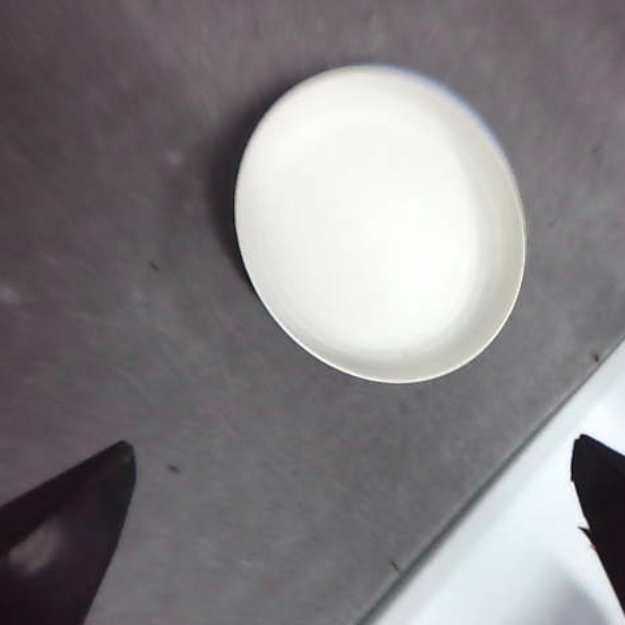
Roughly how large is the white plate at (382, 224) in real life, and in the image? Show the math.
Actual size ≈ 20.5 cm
Edge pixels: (318, 74), (443, 374)
Size in the image = √((443 - 318)² + (374 - 74)²) = 325 px
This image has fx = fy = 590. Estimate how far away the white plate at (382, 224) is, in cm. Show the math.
Depth = focal length · actual size / size in the image = 590 · 20.5 / 325 = 37.2 cm
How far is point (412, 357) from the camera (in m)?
0.393
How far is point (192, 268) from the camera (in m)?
0.365
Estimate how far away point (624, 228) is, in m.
0.475
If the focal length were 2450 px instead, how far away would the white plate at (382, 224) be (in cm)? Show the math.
Depth = focal length · actual size / size in the image = 2450 · 20.5 / 325 = 154.5 cm
